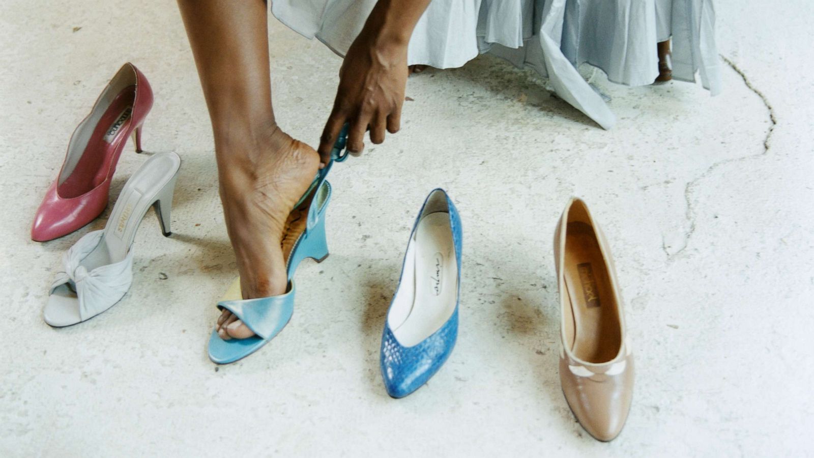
the white knotted mule sandal at x=111, y=247 depth estimate	868mm
